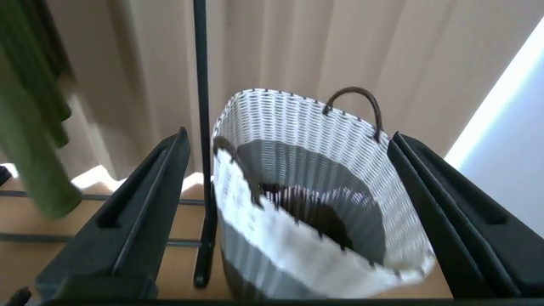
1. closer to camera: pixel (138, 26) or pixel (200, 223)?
Pixel (138, 26).
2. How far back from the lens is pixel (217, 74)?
Approx. 68.4cm.
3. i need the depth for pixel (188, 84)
Approx. 75.9cm.
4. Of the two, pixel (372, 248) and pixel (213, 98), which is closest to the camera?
Pixel (372, 248).
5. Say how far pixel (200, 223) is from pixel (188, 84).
Approx. 39.8cm.
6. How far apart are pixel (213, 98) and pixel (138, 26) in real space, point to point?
Approx. 24.8cm.
